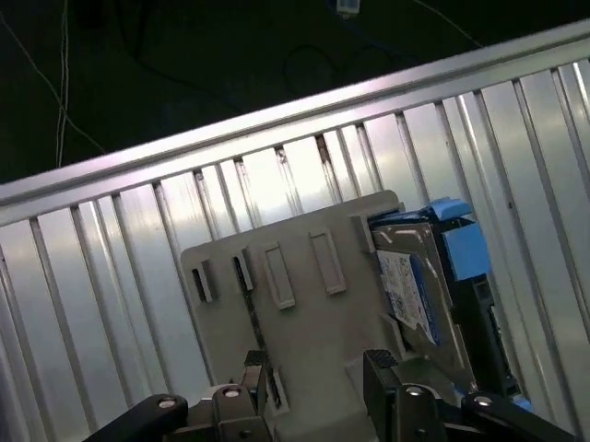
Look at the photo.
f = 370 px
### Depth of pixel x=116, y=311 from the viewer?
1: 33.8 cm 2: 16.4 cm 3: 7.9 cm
1: 33.8 cm

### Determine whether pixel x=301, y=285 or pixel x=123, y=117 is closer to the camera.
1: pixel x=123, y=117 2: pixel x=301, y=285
2: pixel x=301, y=285

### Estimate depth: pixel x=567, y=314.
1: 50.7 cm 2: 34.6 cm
2: 34.6 cm

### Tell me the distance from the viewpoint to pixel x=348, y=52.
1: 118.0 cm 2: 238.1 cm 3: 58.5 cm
1: 118.0 cm

